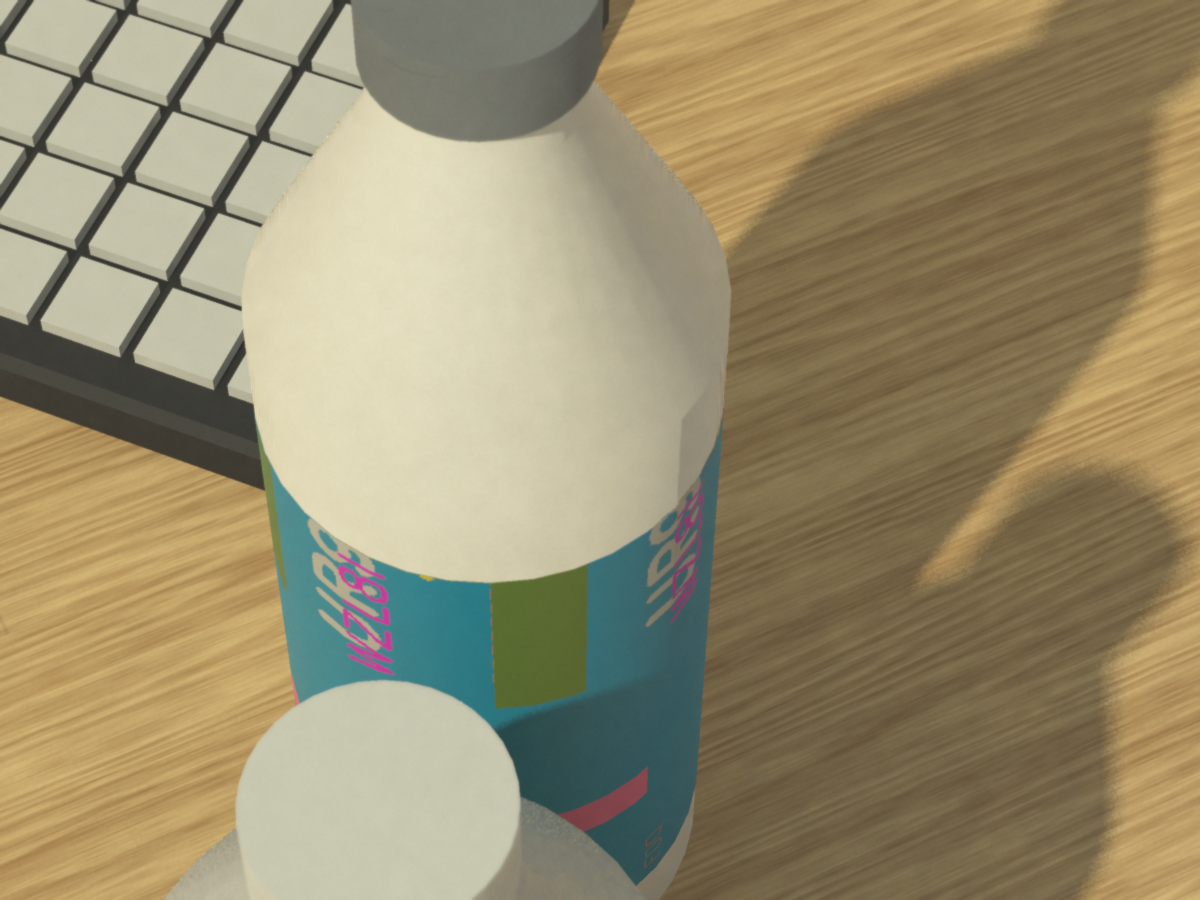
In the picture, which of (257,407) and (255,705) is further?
(255,705)

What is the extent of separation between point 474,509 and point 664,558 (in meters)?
0.040

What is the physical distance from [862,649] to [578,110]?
0.647ft

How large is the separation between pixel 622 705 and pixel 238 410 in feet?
0.446

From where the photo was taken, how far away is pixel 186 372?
1.876 feet

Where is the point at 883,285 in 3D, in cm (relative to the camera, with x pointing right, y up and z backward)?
(5.4, 3.2, -60.5)

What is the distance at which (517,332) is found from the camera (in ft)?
1.290

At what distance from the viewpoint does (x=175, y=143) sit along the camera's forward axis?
1.973 ft

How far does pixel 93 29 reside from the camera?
0.617m

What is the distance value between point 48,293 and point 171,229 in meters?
0.026

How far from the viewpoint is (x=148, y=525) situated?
0.573 metres

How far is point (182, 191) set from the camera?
0.596m

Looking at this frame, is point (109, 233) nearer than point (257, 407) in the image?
No

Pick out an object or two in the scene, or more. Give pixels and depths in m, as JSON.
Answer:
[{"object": "bottle", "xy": [500, 409], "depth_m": 0.399}]

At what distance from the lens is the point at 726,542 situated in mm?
572

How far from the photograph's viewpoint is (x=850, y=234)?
612mm

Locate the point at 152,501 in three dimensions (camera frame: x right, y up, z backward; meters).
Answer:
(-0.082, -0.009, -0.576)

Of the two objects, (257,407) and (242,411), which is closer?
(257,407)
